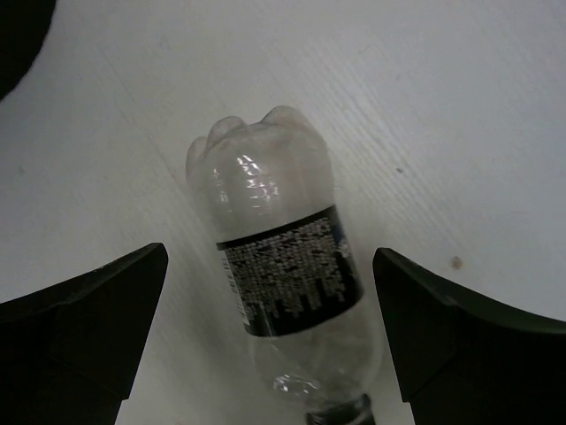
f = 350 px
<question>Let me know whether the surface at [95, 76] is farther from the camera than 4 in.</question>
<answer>Yes.</answer>
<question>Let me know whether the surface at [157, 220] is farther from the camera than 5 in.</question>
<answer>Yes.</answer>
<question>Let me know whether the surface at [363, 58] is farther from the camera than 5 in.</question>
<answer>Yes.</answer>
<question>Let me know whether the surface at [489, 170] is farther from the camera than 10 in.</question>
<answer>No.</answer>
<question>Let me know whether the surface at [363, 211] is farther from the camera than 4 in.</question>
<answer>Yes.</answer>
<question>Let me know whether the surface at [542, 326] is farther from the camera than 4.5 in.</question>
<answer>No.</answer>
